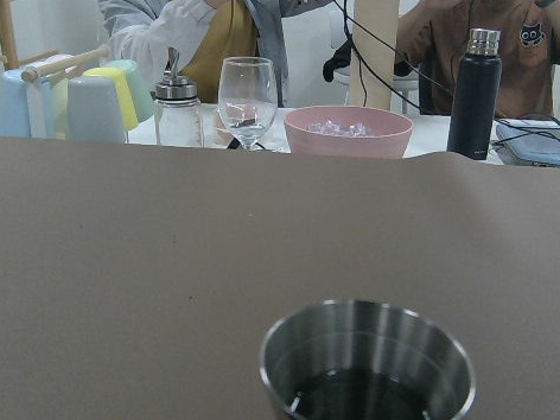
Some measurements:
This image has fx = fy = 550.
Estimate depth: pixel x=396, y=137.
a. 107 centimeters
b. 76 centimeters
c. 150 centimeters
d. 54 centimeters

b

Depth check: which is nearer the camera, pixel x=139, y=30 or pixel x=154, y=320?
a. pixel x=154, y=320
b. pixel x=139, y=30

a

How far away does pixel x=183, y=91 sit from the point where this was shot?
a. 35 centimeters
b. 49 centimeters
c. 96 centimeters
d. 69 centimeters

d

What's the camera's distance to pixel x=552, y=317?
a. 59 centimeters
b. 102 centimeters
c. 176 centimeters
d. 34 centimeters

d

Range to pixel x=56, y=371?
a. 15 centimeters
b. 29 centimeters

b

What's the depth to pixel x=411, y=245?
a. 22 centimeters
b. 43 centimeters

b

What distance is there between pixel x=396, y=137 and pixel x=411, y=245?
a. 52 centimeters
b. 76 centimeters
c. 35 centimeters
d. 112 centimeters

c

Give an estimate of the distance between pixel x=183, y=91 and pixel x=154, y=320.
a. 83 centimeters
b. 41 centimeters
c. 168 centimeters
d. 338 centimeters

b

